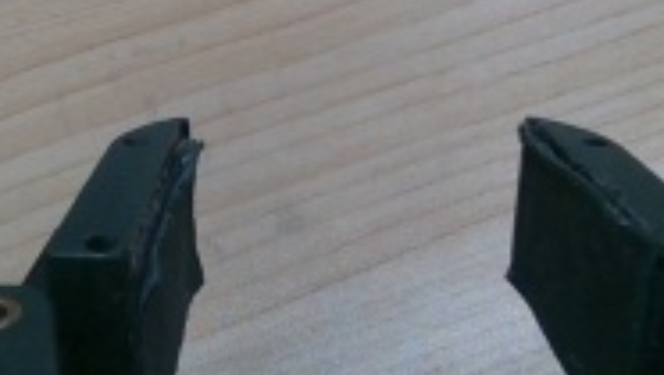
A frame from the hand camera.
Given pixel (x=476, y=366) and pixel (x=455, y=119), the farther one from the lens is pixel (x=455, y=119).
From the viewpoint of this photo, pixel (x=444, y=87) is 6.8 inches away.
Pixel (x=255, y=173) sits 6.4 inches from the camera.
